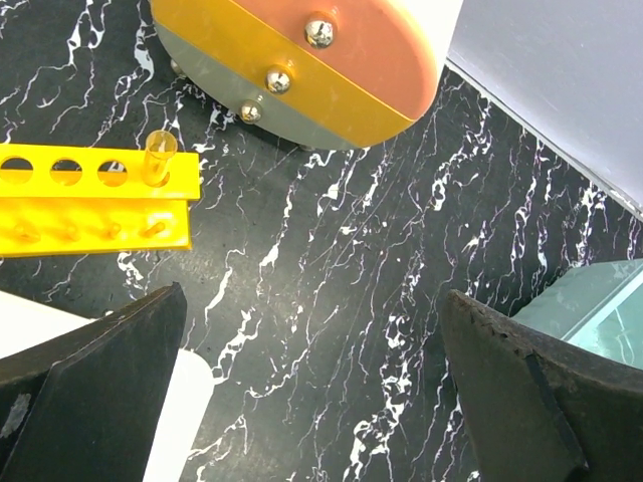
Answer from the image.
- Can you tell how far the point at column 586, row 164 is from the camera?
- 72.1 centimeters
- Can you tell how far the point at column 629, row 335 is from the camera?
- 66.7 centimeters
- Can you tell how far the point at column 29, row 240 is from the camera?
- 36.8 centimeters
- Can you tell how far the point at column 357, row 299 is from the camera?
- 52.2 centimeters
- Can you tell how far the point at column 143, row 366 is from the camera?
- 11.4 centimeters
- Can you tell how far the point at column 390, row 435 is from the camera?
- 52.8 centimeters
